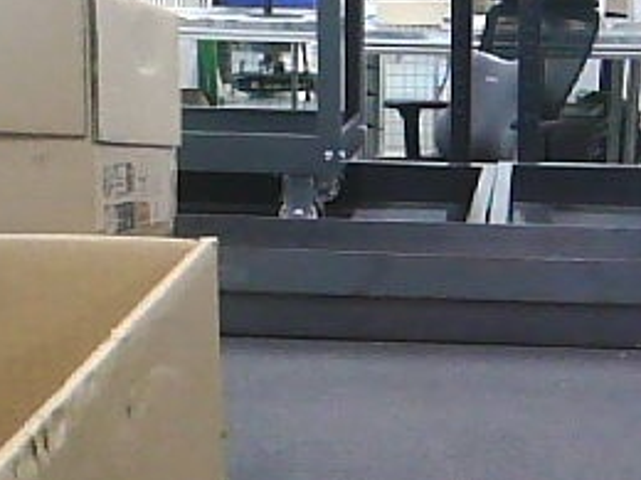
The distance between the lens and point [215, 299] is 56cm.
The distance between the lens and point [282, 134] is 166cm.
The distance between the lens and point [72, 112] is 106cm.
The distance between the lens and point [242, 441] is 83cm.
The distance between the lens and point [62, 333] is 61cm.
